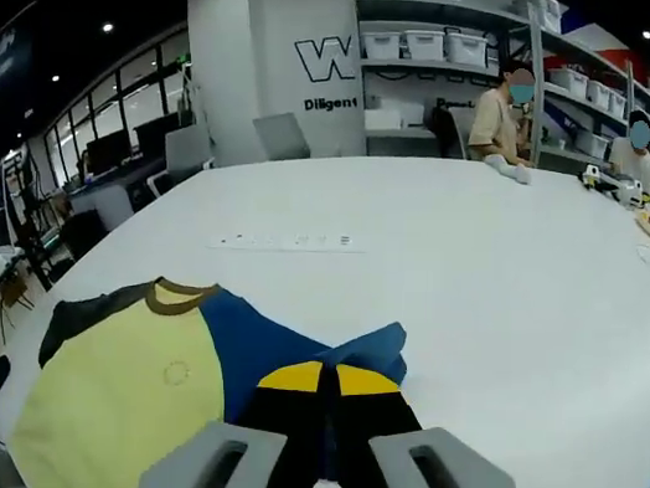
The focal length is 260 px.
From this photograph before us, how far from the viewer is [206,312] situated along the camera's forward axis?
30.6 cm

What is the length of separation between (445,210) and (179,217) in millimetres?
643

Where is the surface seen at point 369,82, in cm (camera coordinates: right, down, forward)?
(41.6, -151.3, 209.9)

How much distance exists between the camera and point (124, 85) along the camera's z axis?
101.61 inches

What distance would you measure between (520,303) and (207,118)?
2.703 meters

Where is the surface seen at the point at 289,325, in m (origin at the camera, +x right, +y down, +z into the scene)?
(-0.040, 0.093, 0.286)

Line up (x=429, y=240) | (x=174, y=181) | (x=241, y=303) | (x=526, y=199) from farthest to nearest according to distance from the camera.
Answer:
1. (x=174, y=181)
2. (x=526, y=199)
3. (x=429, y=240)
4. (x=241, y=303)

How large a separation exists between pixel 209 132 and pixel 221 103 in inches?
12.04

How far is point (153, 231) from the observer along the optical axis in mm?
554

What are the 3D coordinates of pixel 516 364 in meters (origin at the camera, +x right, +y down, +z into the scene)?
(0.197, 0.123, 0.195)

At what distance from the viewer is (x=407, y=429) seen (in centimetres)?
6.1

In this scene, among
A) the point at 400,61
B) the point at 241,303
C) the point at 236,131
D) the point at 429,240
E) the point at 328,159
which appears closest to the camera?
the point at 241,303

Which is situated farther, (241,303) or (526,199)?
(526,199)

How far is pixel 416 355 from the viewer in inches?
9.21

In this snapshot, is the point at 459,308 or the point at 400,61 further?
the point at 400,61

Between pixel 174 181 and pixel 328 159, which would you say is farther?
pixel 174 181

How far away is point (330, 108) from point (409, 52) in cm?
100.6

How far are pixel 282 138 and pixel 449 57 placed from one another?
4.778 ft

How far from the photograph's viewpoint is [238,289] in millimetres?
348

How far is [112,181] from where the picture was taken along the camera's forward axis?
1.573 meters

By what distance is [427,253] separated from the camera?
1.244 ft

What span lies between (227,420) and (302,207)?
0.453 meters

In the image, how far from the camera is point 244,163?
2371 mm
